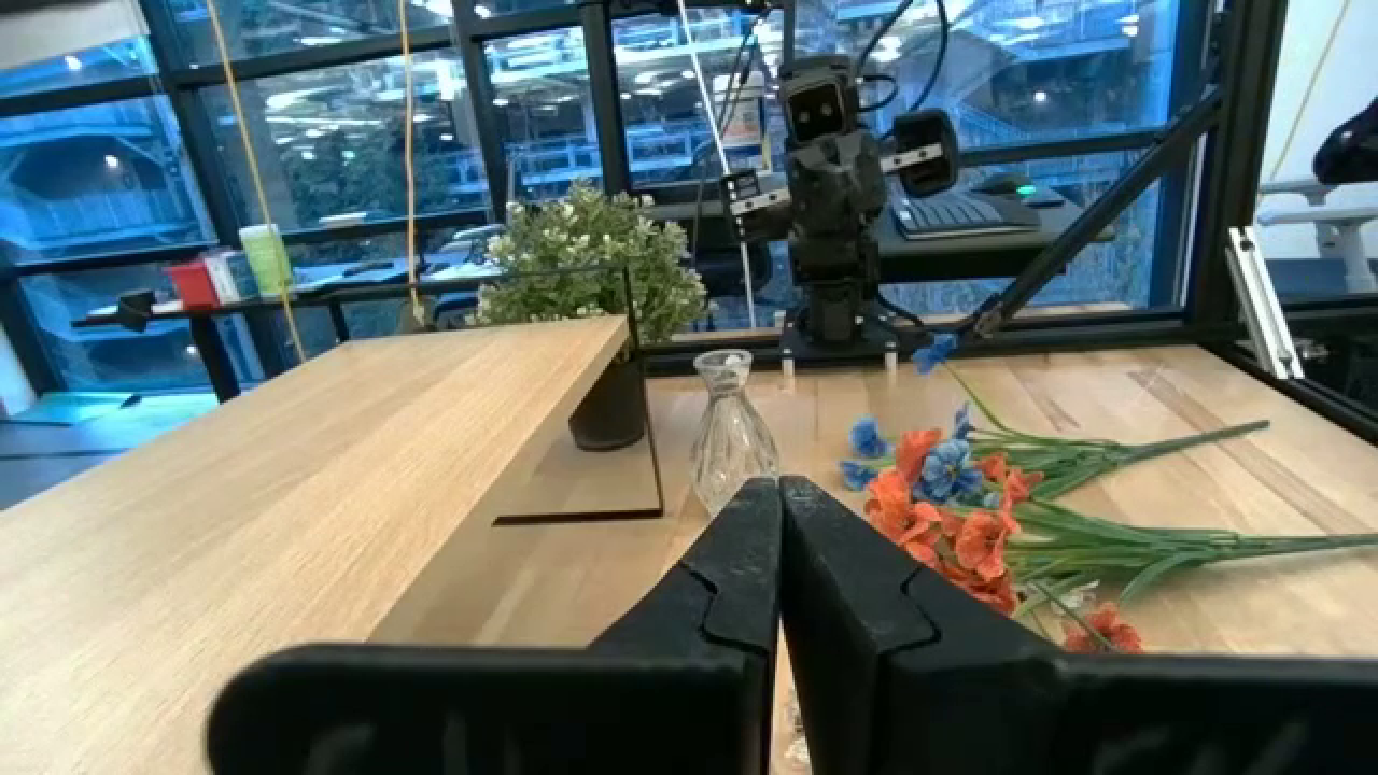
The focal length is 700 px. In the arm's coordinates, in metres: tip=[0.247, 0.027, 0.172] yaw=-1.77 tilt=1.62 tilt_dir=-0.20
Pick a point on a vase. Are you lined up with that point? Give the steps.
Vase: at (735, 444)
Where the gripper would land if it went straight down: below the picture
Gap right in the picture ≈ 0.005 m
Gap up in the picture ≈ 0.329 m
Picture right, in the arm's axes = (cos(yaw), sin(yaw)) = (cos(-1.77), sin(-1.77)) = (-0.198, -0.980)
Picture up, in the arm's axes = (-sin(yaw), cos(yaw)) = (0.980, -0.198)
Move = gap right * picture right + gap up * picture up = 0.005 * (-0.198, -0.980) + 0.329 * (0.980, -0.198) = (0.321, -0.070) m
Target = tip + move = (0.247, 0.027) + (0.321, -0.070) = (0.568, -0.043) m
Distance to move = sqrt(0.321^2 + (-0.070)^2) = 0.329 m
Lined up (within 0.02 m)? 0.329 >= 0.02, so no
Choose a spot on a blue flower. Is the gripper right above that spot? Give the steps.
Blue flower: at (950, 476)
Where the gripper would land if it went straight down: below the picture
Gap right in the picture ≈ 0.129 m
Gap up in the picture ≈ 0.279 m
Picture right, in the arm's axes = (cos(yaw), sin(yaw)) = (cos(-1.77), sin(-1.77)) = (-0.198, -0.980)
Picture up, in the arm's axes = (-sin(yaw), cos(yaw)) = (0.980, -0.198)
Move = gap right * picture right + gap up * picture up = 0.129 * (-0.198, -0.980) + 0.279 * (0.980, -0.198) = (0.248, -0.182) m
Target = tip + move = (0.247, 0.027) + (0.248, -0.182) = (0.495, -0.155) m
Distance to move = sqrt(0.248^2 + (-0.182)^2) = 0.308 m
Lined up (within 0.02 m)? 0.308 >= 0.02, so no
